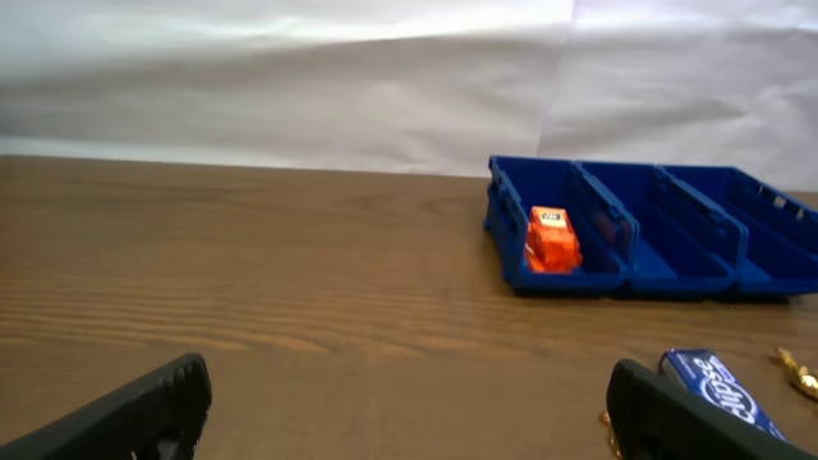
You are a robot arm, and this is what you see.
Centering the tool tip on the orange pack calls for a sideways translation of 5.0in right.
Centering the tool tip on the blue tray at pixel (688,230) calls for a sideways translation of 10.9in right.
The approach depth from the fingertips to the orange pack is about 11.2in.
Along the gripper's pointing direction, the blue tray at pixel (688,230) lies ahead of the fingertips by 12.9in.
